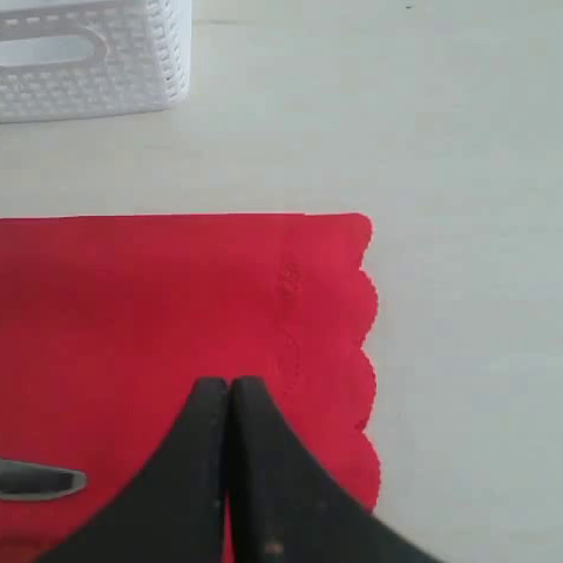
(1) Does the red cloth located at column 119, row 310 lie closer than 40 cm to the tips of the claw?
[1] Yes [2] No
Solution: 1
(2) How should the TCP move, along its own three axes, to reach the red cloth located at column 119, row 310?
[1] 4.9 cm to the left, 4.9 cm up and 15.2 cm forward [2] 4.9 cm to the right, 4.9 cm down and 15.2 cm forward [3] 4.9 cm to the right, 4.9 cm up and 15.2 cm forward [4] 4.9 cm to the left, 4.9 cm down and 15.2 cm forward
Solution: 4
